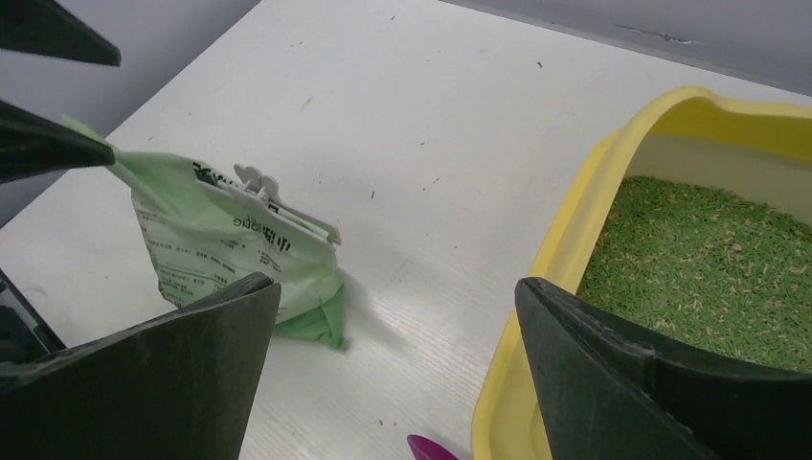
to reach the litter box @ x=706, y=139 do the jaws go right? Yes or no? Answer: Yes
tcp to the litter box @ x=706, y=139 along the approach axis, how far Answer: Approximately 7.9in
